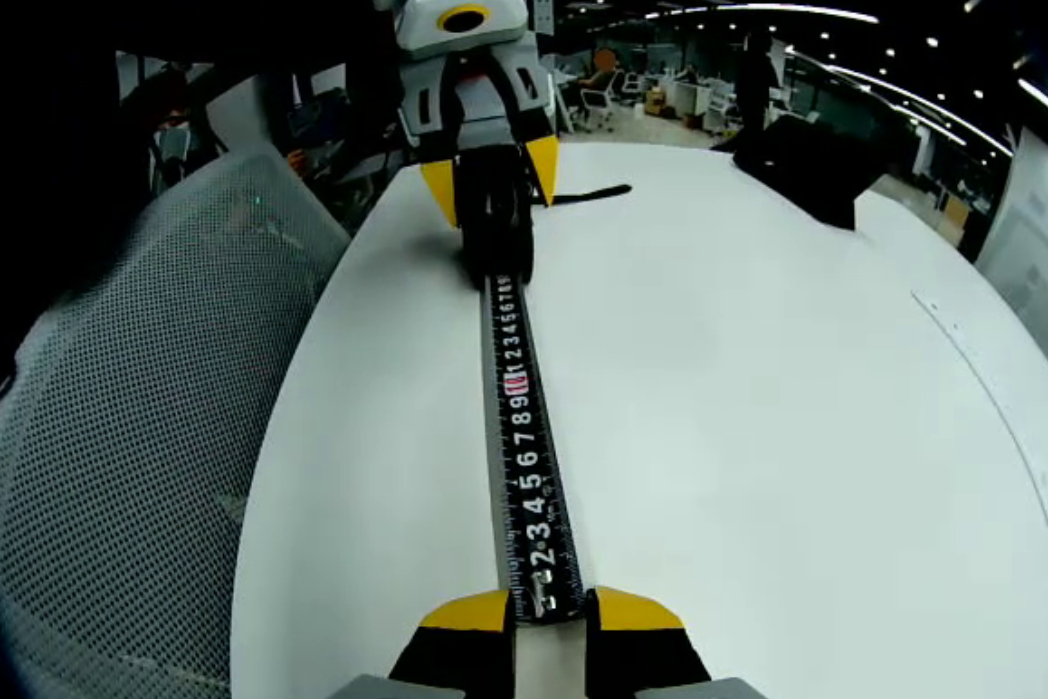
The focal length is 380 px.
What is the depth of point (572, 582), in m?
0.12
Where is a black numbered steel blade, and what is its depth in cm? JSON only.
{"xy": [545, 585], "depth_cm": 11.4}
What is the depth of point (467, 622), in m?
0.08
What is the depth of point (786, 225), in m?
0.30
